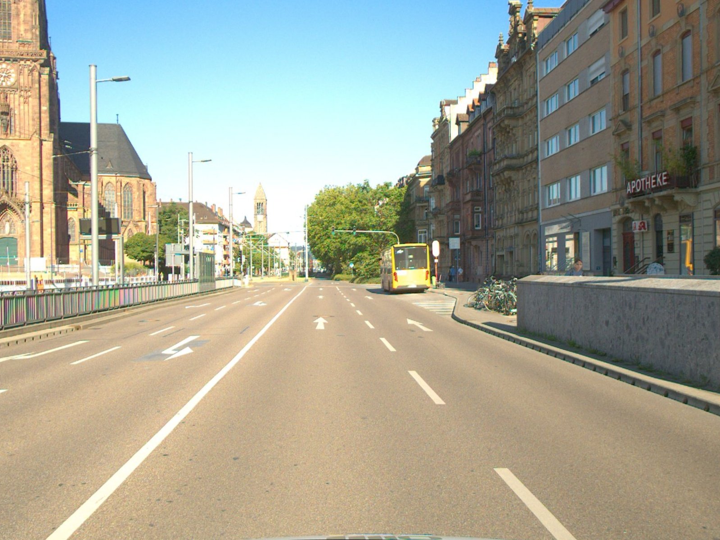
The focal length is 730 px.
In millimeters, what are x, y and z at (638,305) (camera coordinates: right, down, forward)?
(4498, 542, 11825)

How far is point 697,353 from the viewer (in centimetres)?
1003

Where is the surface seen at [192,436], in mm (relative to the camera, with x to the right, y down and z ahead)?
(-1607, 1521, 6959)

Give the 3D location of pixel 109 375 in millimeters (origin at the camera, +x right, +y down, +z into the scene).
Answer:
(-4026, 1604, 11595)

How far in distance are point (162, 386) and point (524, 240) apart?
50560 mm

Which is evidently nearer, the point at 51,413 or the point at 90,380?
the point at 51,413

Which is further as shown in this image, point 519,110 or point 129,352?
point 519,110

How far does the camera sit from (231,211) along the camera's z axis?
66657 mm

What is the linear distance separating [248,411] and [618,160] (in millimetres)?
31824

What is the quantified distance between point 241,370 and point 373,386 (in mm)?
2582

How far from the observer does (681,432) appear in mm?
7335

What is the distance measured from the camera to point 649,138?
118 feet

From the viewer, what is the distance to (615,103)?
1565 inches

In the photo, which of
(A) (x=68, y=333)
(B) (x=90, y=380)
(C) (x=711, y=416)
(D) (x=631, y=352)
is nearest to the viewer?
(C) (x=711, y=416)

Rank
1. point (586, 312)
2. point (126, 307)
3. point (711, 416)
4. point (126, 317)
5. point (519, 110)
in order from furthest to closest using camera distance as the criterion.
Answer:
point (519, 110) → point (126, 307) → point (126, 317) → point (586, 312) → point (711, 416)

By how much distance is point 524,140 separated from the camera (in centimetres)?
5761

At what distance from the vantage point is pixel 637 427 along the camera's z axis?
753 centimetres

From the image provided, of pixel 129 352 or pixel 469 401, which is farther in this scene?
pixel 129 352

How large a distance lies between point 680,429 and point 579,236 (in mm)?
39910

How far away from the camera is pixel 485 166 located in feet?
231

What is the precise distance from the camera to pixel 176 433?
7.12m

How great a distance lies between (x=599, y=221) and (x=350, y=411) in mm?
37343

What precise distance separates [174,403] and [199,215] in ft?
163
